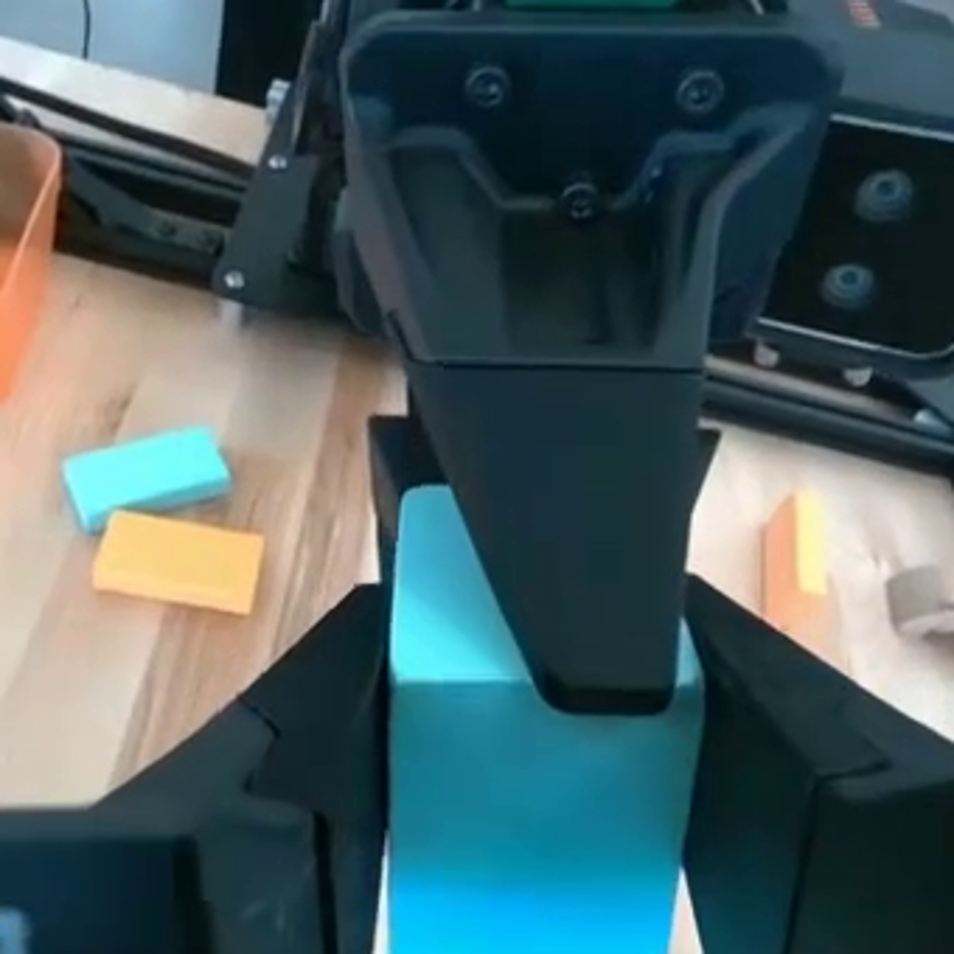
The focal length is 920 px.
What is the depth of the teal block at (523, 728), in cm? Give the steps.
Actual size ≈ 2.8 cm
Edges: (390, 725), (699, 734)
Apparent size = √((699 - 390)² + (734 - 725)²) = 309 px
Distance from the camera = focal length · actual size / apparent size = 920 · 2.8 / 309 = 8.3 cm
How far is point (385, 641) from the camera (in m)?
0.091
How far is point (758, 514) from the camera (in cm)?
46.9
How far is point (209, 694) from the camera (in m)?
0.340
